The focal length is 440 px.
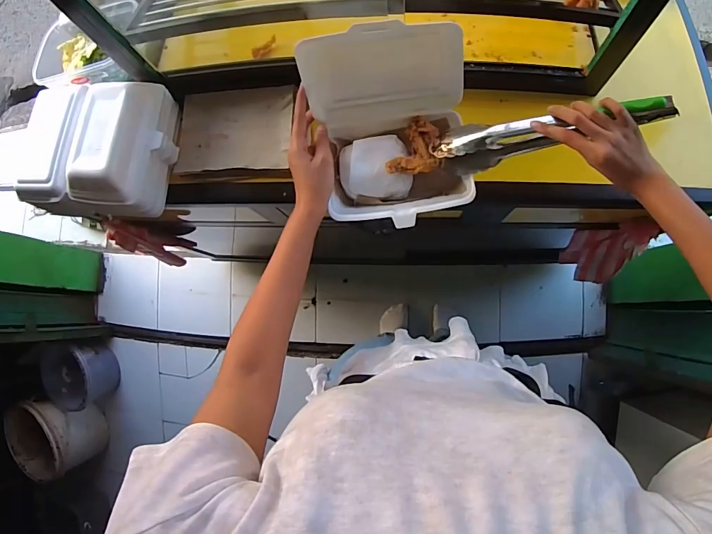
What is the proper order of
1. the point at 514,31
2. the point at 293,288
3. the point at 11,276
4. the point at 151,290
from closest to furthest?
the point at 293,288
the point at 514,31
the point at 11,276
the point at 151,290

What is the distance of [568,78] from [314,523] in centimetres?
61.7

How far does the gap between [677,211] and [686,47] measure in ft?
1.438

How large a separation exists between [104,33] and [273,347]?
1.431ft

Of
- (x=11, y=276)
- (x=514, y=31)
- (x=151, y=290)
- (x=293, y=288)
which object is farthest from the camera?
(x=151, y=290)

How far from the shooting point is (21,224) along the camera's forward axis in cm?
158.6

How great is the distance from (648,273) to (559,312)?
324mm

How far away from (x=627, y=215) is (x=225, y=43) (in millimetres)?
765

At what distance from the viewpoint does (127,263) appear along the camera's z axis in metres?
1.503

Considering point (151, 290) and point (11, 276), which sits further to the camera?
point (151, 290)

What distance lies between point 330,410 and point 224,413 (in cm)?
13.4

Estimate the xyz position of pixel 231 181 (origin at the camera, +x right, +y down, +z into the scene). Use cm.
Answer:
(-17.2, -11.5, 57.5)

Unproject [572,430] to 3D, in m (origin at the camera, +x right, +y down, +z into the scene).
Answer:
(0.129, 0.104, 0.229)

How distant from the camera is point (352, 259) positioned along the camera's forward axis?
52.54 inches

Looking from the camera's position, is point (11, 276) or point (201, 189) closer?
point (201, 189)

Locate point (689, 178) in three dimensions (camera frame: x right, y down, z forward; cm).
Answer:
(52.7, -12.6, 52.9)

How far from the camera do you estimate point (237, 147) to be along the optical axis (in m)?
0.576

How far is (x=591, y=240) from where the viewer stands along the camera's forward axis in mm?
723

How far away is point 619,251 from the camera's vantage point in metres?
0.713

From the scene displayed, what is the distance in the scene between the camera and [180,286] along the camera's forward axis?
1458 mm

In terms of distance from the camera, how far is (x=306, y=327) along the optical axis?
55.24 inches

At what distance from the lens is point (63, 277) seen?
123.8 centimetres
